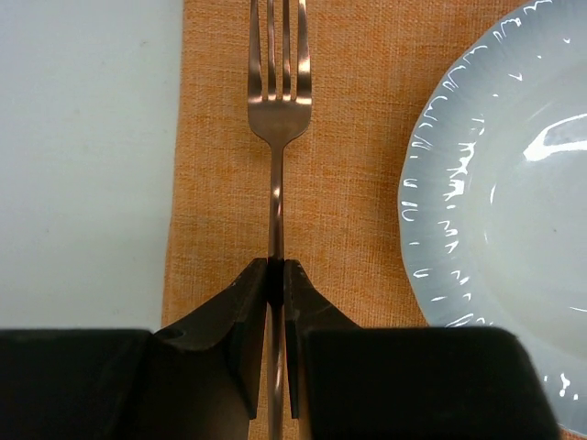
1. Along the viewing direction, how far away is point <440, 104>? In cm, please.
Maybe 14.6 cm.
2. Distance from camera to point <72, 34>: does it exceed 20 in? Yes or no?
No
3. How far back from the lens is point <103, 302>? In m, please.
Roughly 0.230 m from the viewpoint.
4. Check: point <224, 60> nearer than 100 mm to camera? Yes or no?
No
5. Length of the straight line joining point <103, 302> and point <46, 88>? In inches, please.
Best guess: 5.6 in.
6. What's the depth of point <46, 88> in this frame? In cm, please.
It's about 22.9 cm away.
